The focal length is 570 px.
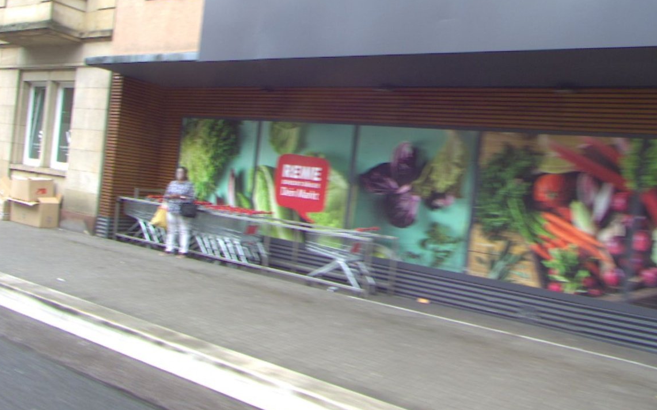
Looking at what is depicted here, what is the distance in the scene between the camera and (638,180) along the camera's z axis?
6.94 meters

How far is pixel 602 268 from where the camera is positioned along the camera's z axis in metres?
7.12

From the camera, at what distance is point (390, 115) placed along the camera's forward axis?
909cm

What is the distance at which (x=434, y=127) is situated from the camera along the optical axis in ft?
28.3

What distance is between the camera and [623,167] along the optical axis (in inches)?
279

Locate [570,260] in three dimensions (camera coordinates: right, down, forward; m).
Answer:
(3.26, 0.72, 7.42)

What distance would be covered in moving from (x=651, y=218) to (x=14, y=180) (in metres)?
12.1

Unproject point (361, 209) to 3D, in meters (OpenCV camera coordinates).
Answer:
(0.56, 0.07, 9.37)

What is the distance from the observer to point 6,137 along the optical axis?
45.6 ft

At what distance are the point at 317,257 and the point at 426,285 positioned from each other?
2092 millimetres

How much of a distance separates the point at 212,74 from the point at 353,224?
137 inches

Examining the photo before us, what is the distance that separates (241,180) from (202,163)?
45.2 inches

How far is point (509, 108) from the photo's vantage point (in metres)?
7.97

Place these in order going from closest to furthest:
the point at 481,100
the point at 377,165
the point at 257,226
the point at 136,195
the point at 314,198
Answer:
the point at 481,100, the point at 377,165, the point at 314,198, the point at 257,226, the point at 136,195

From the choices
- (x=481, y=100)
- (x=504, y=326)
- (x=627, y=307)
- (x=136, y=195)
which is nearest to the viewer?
(x=627, y=307)

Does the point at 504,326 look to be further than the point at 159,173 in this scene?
No

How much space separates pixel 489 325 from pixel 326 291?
2.62m

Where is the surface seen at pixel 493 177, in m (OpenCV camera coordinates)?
(2.39, -0.37, 8.08)

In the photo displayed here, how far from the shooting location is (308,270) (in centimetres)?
971

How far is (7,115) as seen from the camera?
13898 mm

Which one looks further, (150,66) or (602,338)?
(150,66)

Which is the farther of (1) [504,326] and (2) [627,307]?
(1) [504,326]

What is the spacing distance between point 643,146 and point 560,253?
5.50ft
